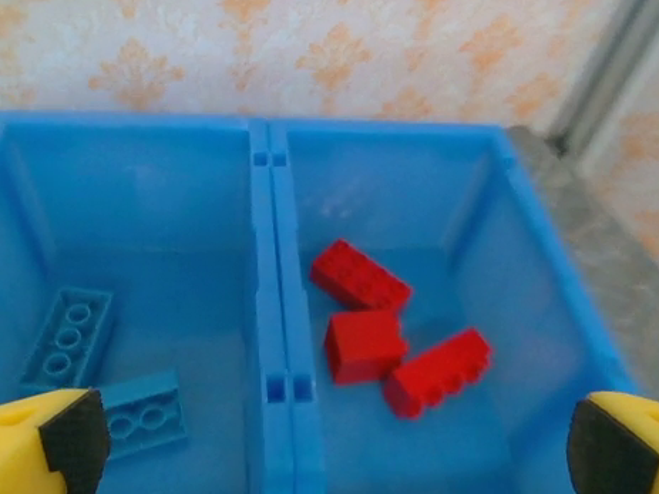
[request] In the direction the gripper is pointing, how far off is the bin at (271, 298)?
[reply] 13.8 centimeters.
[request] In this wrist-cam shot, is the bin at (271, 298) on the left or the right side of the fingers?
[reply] Left.
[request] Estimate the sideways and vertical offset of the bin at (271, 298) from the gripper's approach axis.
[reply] Left: 3.0 centimeters; down: 7.2 centimeters.
